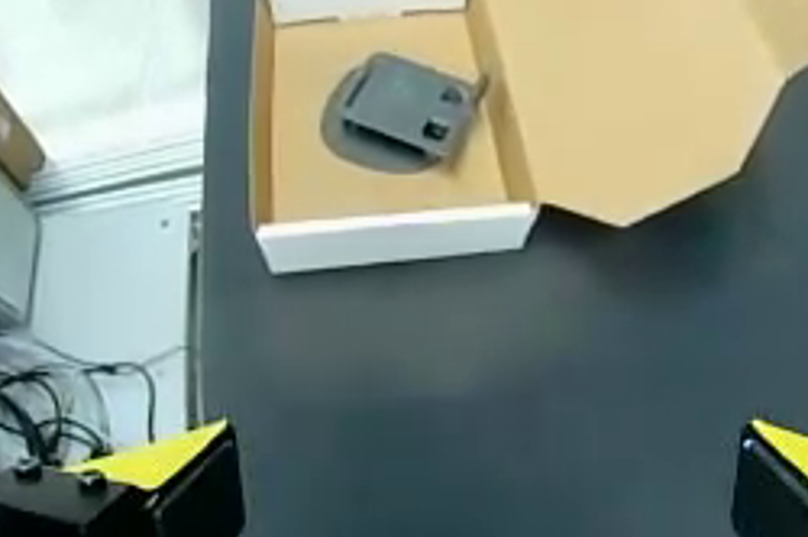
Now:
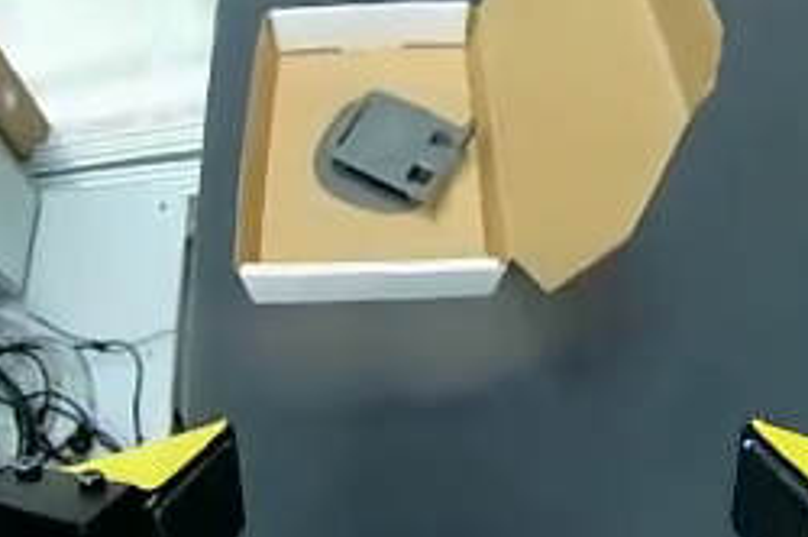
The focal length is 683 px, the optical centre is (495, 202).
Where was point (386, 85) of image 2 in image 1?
[390, 48]
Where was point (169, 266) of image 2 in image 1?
[175, 284]
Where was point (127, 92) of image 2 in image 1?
[121, 121]
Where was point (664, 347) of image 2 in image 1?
[700, 290]
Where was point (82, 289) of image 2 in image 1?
[88, 314]
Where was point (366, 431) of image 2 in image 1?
[397, 399]
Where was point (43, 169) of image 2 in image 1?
[42, 197]
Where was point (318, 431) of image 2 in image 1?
[345, 404]
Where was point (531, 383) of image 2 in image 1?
[567, 335]
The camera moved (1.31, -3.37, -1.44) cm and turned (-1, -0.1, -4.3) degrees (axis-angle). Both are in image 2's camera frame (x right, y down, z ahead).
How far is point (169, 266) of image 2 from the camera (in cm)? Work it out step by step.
In image 1: (175, 284)
Lens distortion: too large to triangulate
Depth by eye: about 109.3 cm
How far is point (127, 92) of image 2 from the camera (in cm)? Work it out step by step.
In image 1: (121, 121)
Lens distortion: too large to triangulate
Depth by eye: about 137.6 cm
